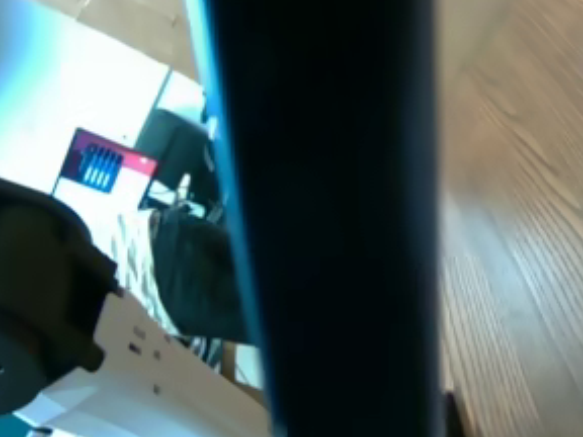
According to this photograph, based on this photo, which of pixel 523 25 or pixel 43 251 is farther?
pixel 523 25

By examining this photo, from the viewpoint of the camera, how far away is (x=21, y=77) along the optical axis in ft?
12.134

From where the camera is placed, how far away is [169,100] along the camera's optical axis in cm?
374.9

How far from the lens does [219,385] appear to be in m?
0.378

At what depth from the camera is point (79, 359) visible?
30.5 centimetres

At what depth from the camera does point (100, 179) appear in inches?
112.01

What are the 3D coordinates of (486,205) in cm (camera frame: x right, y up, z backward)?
(20.5, 1.4, -66.8)

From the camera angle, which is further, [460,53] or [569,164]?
[460,53]

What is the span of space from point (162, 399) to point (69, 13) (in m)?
0.591

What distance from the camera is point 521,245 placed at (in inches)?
23.00

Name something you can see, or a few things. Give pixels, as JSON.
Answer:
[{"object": "phone", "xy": [324, 170]}]

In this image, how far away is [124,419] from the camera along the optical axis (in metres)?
0.340

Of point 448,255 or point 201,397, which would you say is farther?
point 448,255

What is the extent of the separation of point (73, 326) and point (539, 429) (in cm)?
34.6

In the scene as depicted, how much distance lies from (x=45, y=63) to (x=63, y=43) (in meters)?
0.145

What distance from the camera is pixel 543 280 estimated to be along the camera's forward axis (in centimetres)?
53.7

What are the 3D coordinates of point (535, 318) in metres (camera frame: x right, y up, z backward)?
(0.204, -0.084, -0.527)

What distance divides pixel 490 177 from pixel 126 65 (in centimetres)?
335.3
